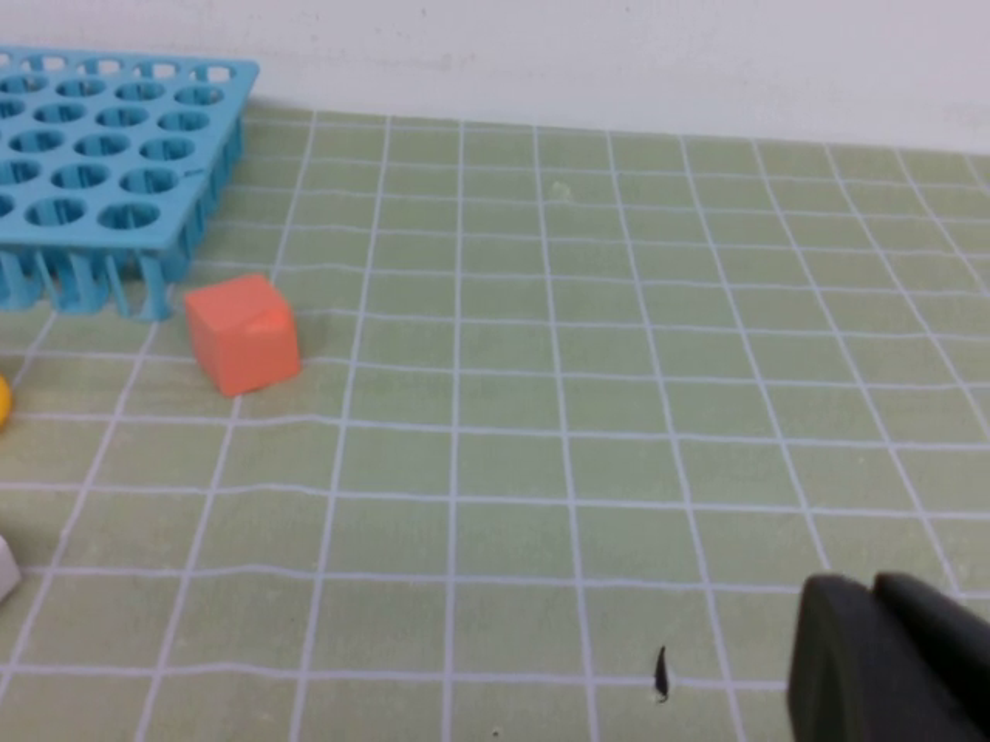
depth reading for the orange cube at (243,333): 0.385 meters
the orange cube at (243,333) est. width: 0.046 meters
